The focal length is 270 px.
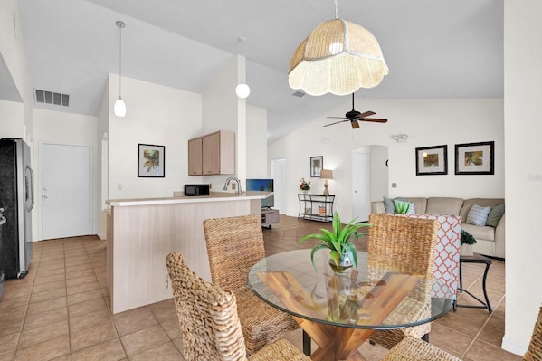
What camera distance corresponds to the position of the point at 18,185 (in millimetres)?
3154

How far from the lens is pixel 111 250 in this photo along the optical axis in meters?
2.58

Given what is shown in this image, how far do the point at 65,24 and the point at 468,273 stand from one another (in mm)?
6176

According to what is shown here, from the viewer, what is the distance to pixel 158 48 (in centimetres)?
424

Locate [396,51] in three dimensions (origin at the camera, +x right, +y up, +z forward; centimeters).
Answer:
(164, 168, 354)

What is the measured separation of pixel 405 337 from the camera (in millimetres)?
1232

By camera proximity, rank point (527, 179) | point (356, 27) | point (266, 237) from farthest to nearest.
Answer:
point (266, 237), point (527, 179), point (356, 27)

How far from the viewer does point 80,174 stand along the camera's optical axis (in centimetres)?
577

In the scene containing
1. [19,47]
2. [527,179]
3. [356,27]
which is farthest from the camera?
[19,47]

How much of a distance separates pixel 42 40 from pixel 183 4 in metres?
2.25

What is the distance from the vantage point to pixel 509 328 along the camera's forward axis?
191 centimetres

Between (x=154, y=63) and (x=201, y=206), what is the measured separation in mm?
3008

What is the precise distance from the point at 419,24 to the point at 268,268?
2.94m

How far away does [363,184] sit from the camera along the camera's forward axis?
761 centimetres

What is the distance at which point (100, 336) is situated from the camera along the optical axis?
2.08 metres

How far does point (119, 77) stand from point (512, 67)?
523 centimetres

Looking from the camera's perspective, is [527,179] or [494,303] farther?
[494,303]

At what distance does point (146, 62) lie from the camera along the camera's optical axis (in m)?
4.51

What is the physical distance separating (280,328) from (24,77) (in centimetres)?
504

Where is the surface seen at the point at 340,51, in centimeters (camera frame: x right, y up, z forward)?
(31, 58, 122)

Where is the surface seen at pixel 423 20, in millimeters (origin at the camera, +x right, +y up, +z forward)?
(1557, 1640, 2780)

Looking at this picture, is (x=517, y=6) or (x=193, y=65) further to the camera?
(x=193, y=65)
